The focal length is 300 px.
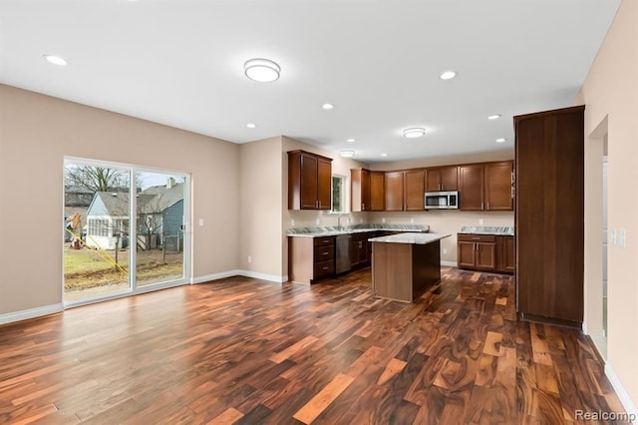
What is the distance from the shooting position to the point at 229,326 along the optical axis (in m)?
3.33

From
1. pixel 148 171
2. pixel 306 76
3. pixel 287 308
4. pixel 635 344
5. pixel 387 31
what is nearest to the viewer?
pixel 635 344

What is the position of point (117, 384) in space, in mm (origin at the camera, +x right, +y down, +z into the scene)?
(-1478, 1259, 2189)

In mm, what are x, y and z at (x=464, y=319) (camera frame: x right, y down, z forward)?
(1707, 1261, 3520)

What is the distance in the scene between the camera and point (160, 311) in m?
3.84

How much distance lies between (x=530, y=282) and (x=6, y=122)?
6202mm

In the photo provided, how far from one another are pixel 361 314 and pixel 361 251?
10.5ft

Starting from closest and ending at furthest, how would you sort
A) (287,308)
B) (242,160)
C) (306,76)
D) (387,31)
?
(387,31)
(306,76)
(287,308)
(242,160)

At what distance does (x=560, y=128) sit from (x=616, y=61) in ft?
3.72

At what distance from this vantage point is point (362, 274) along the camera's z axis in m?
6.23

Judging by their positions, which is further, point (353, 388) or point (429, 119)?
point (429, 119)

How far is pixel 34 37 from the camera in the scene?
2.48m

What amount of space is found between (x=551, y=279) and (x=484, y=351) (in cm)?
131

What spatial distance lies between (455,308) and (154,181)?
4.96 m

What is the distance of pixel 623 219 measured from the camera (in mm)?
2020

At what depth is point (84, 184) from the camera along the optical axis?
4.16 m

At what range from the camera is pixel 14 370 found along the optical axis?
2.37 metres

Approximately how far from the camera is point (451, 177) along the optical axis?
7000mm

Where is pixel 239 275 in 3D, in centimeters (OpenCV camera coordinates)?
(-160, 128, 605)

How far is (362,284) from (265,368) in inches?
124

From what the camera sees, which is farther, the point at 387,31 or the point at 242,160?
the point at 242,160

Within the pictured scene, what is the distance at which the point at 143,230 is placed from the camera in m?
4.83

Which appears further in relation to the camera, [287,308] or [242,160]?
[242,160]
